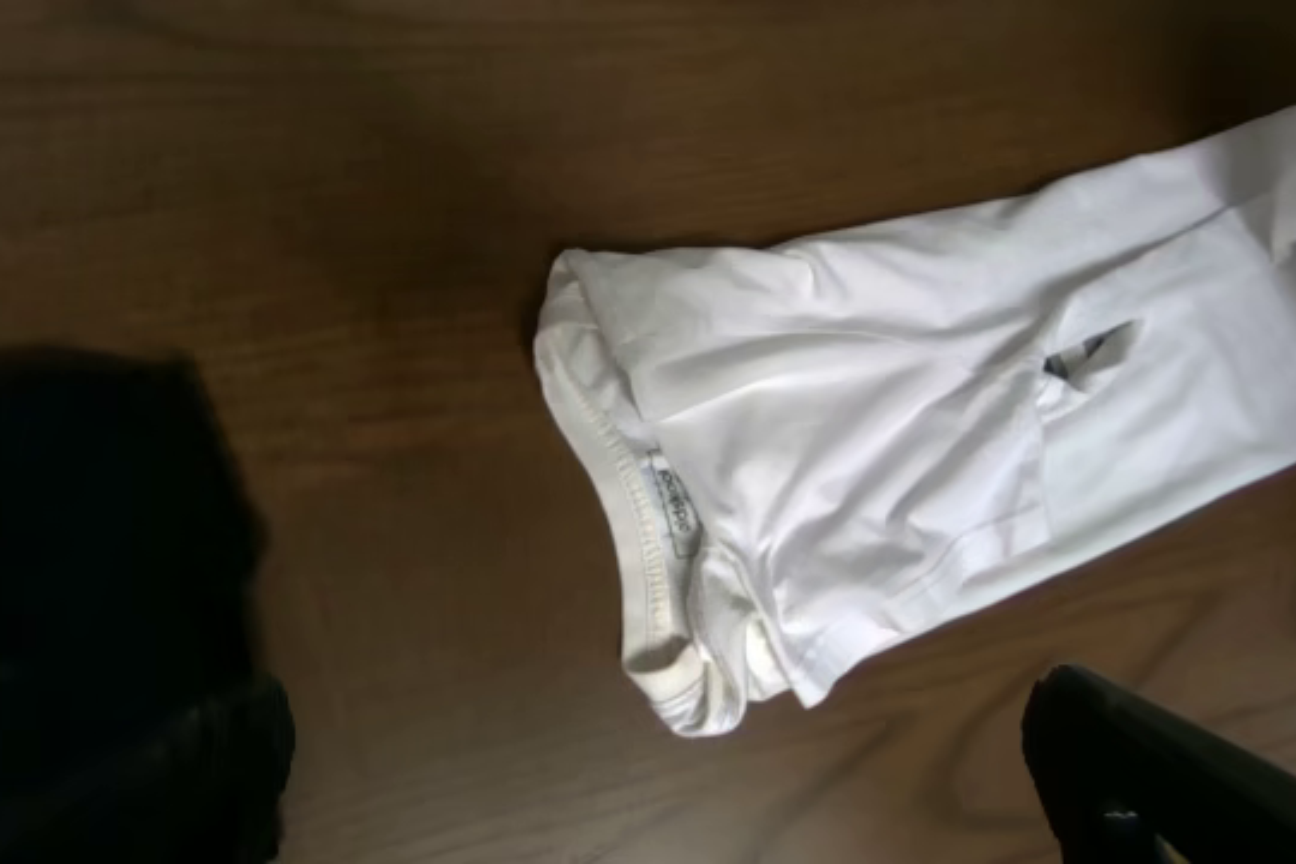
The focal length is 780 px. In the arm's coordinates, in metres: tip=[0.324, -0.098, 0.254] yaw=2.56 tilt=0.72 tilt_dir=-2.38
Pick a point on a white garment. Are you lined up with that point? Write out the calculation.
White garment: pixel (855, 469)
Going straight down, the gripper lands at: (540, 646)
Offset right in the picture ≈ 0.148 m
Offset up in the picture ≈ 0.085 m
Picture right, in the arm's axes = (cos(yaw), sin(yaw)) = (cos(2.56), sin(2.56)) = (-0.836, 0.549)
Picture up, in the arm's axes = (-sin(yaw), cos(yaw)) = (-0.549, -0.836)
Move = offset right × picture right + offset up × picture up = 0.148 × (-0.836, 0.549) + 0.085 × (-0.549, -0.836) = (-0.170, 0.010) m
Target = tip + move = (0.324, -0.098) + (-0.170, 0.010) = (0.154, -0.088) m
Length of the move = √((-0.170)² + 0.010²) = 0.170 m
Lined up (within 0.02 m)? 0.170 ≥ 0.02, so no
